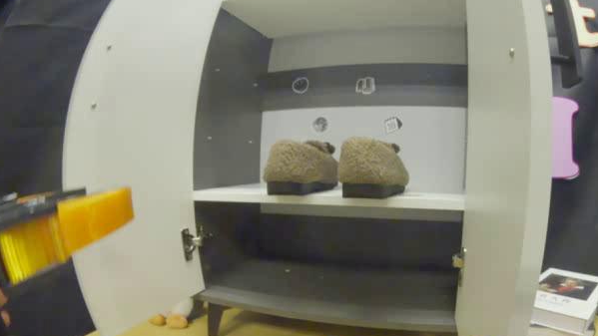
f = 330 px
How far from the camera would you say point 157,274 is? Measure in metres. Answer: 0.449 m from the camera.
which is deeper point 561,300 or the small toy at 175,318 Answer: The small toy at 175,318 is farther.
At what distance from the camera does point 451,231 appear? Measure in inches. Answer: That's 23.5 in.
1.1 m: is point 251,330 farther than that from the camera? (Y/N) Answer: N
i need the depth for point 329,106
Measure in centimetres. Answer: 73.4 cm or so.
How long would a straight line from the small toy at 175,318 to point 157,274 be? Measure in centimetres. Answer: Somewhere around 20.6 cm.
